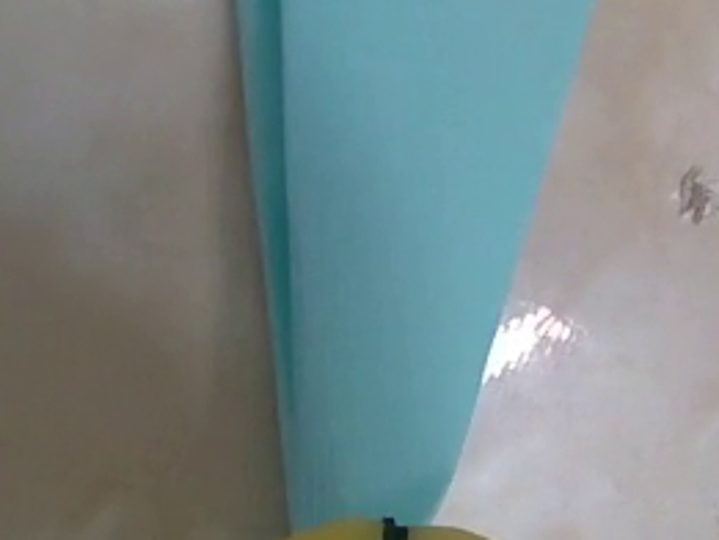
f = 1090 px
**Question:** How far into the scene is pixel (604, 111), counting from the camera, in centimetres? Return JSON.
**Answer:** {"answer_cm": 11.8}

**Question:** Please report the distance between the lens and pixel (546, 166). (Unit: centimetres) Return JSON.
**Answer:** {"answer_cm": 11.6}

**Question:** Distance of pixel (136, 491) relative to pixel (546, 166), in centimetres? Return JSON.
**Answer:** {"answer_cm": 5.3}

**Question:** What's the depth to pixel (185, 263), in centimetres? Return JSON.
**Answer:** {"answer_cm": 10.2}

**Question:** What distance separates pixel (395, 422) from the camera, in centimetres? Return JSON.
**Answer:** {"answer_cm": 11.3}

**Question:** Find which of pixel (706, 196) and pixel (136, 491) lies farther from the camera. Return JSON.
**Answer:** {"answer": "pixel (706, 196)"}

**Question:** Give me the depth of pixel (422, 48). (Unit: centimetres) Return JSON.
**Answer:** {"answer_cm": 10.5}

